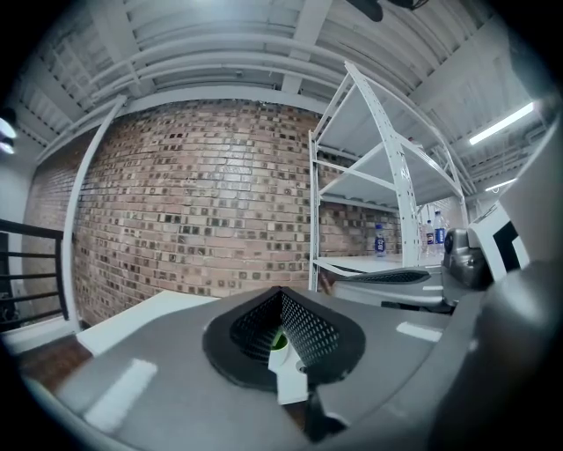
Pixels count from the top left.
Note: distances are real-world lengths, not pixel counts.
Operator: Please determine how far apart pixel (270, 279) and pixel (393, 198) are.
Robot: Approximately 103.8 cm.
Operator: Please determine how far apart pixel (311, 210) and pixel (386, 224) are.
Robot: Approximately 78.9 cm.
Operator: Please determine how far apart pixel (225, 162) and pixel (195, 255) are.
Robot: Approximately 63.4 cm.
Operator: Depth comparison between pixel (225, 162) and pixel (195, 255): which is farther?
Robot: Pixel (225, 162).
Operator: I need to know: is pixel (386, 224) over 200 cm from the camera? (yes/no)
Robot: No.
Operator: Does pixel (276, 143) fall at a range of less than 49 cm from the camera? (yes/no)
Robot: No.
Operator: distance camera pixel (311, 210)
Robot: Approximately 83.5 cm.
